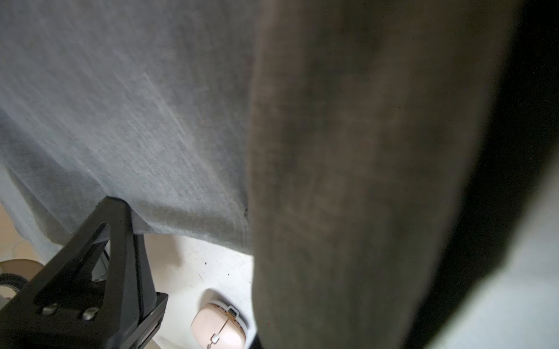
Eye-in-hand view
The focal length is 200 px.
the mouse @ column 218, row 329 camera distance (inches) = 7.8
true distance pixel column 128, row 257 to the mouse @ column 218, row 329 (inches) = 4.9
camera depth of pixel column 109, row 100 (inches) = 3.2
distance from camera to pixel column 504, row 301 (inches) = 3.2
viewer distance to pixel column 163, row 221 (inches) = 4.8
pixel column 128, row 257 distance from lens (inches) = 5.0
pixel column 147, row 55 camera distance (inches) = 2.7
